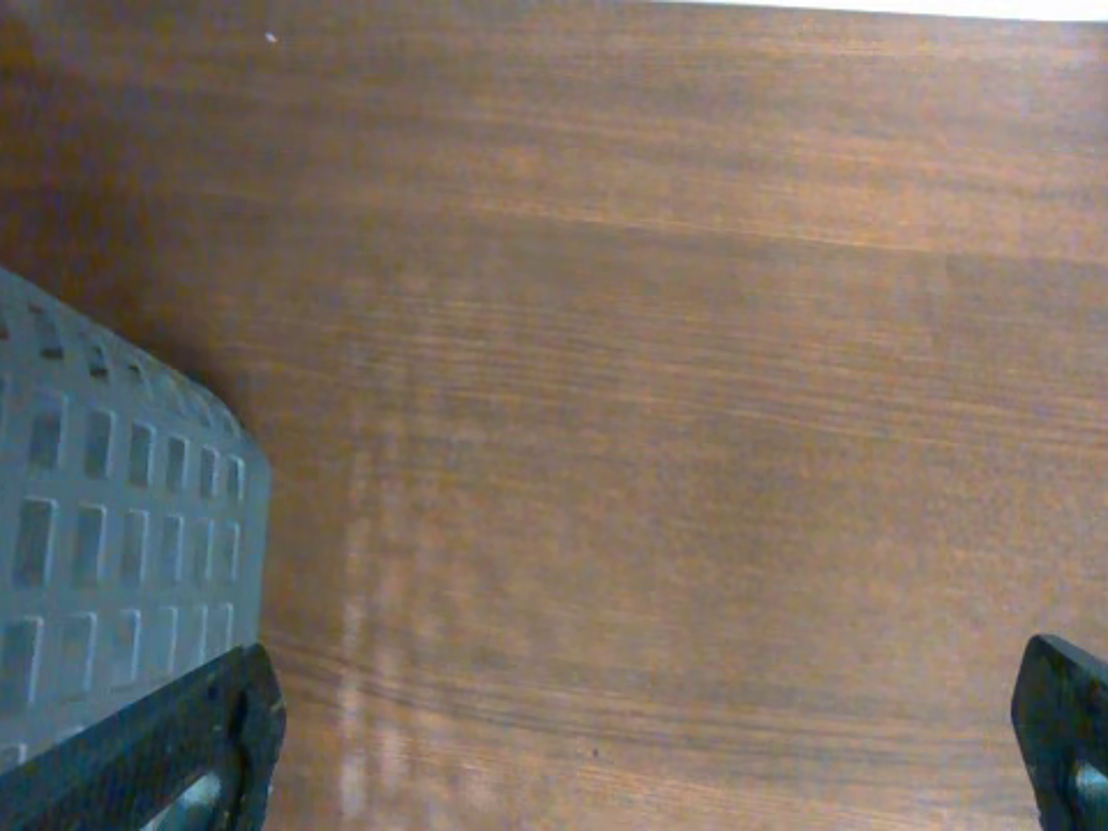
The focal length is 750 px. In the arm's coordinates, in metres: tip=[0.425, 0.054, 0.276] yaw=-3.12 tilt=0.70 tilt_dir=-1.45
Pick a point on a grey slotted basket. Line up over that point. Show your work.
Grey slotted basket: at (93, 476)
Spot straight below the gripper: (699, 624)
Error right in the picture ≈ -0.209 m
Error up in the picture ≈ 0.051 m
Picture right, in the arm's axes = (cos(yaw), sin(yaw)) = (cos(-3.12), sin(-3.12)) = (-1.000, -0.022)
Picture up, in the arm's axes = (-sin(yaw), cos(yaw)) = (0.022, -1.000)
Move = error right · picture right + error up · picture up = -0.209 · (-1.000, -0.022) + 0.051 · (0.022, -1.000) = (0.210, -0.046) m
Goal = tip + move = (0.425, 0.054) + (0.210, -0.046) = (0.635, 0.008) m
Distance to move = √(0.210² + (-0.046)²) = 0.215 m
Lined up before the move (within 0.02 m)? 0.215 ≥ 0.02, so no
